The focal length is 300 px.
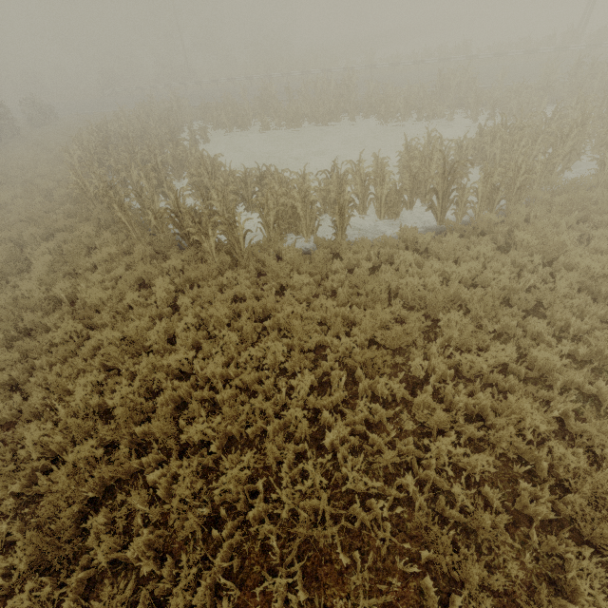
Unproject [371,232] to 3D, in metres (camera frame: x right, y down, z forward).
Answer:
(2.12, -2.24, 9.49)

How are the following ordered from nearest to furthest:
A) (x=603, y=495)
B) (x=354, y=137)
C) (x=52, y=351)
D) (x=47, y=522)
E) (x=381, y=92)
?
(x=603, y=495) < (x=47, y=522) < (x=52, y=351) < (x=354, y=137) < (x=381, y=92)

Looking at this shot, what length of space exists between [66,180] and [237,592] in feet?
61.2

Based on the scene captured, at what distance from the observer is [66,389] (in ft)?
19.6

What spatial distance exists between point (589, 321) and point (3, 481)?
34.1ft

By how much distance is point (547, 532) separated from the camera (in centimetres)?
380

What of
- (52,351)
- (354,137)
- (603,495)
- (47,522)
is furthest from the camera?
(354,137)

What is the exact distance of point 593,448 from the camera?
13.6 feet

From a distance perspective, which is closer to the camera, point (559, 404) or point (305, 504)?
point (305, 504)

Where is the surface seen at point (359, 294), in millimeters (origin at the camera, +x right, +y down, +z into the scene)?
(1318, -214, 7211)

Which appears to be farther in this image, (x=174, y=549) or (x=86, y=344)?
(x=86, y=344)

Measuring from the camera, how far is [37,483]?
4.93 meters

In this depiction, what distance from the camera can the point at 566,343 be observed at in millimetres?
5500

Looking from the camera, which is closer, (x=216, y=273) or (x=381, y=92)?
(x=216, y=273)

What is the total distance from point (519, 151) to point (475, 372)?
336 inches

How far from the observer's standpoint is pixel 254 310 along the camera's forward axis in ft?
23.8

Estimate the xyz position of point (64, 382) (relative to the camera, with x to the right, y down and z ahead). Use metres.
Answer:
(-4.72, 1.54, 5.98)

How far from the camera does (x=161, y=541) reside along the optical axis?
4070mm

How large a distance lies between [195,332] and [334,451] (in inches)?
148

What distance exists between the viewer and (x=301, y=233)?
9.27m

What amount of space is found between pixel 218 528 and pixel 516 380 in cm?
506
